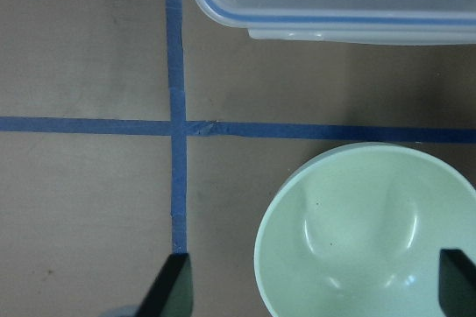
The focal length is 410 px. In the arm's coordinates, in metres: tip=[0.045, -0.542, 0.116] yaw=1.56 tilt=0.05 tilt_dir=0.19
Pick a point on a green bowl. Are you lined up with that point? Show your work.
Green bowl: pixel (355, 228)
Where the gripper would land: (298, 169)
Error right in the image ≈ 0.038 m
Error up in the image ≈ -0.045 m
Image right, in the arm's axes = (cos(yaw), sin(yaw)) = (cos(1.56), sin(1.56)) = (0.011, 1.000)
Image up, in the arm's axes = (-sin(yaw), cos(yaw)) = (-1.000, 0.011)
Move = error right · image right + error up · image up = 0.038 · (0.011, 1.000) + (-0.045) · (-1.000, 0.011) = (0.045, 0.038) m
New position = tip + move = (0.045, -0.542) + (0.045, 0.038) = (0.090, -0.504) m
Length of the move = √(0.045² + 0.038²) = 0.059 m
Lined up (within 0.02 m)? 0.059 ≥ 0.02, so no
